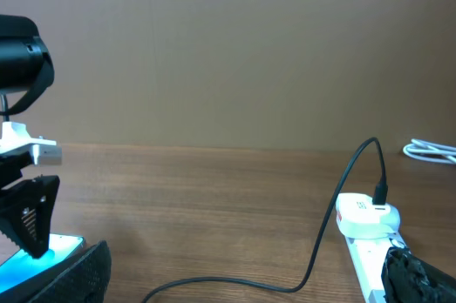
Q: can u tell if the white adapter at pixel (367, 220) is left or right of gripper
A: Right.
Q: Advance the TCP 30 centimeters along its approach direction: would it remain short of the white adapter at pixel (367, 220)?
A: No.
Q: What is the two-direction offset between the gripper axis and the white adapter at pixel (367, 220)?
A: 13.9 centimeters to the right, 13.5 centimeters down.
